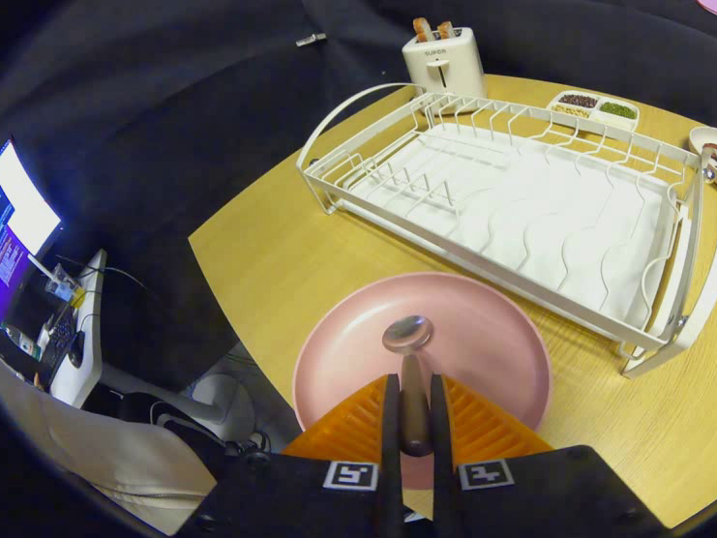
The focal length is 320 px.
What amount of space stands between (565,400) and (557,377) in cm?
2.0

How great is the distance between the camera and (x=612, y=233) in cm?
22.4

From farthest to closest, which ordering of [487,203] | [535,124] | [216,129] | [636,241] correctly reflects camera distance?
[216,129]
[535,124]
[487,203]
[636,241]

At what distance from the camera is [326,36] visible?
71.7 cm

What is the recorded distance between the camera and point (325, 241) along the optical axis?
37.1 cm

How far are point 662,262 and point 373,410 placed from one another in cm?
27.0

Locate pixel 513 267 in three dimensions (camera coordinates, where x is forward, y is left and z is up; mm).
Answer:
(249, -132, 0)

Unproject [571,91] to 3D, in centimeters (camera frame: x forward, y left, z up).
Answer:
(40.5, -38.4, 38.8)

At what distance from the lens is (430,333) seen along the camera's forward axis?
22.7 centimetres

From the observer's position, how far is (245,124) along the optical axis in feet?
2.592

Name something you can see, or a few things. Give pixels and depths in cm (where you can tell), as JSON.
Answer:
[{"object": "monitor", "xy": [3, 224]}, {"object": "white toaster", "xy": [446, 61], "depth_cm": 36.7}, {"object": "white dish rack", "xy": [517, 201], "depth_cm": 29.5}, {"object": "pink plate", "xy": [469, 346], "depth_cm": 21.3}, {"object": "metal spoon", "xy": [408, 337], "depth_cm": 22.4}]

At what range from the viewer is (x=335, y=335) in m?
0.254

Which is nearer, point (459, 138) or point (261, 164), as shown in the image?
point (459, 138)

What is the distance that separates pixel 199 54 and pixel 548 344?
3.328 feet

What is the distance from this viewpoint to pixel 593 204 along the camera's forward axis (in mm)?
252

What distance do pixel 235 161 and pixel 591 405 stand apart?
98.8 cm

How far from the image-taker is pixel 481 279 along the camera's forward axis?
25.9cm

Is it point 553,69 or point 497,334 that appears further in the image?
point 553,69
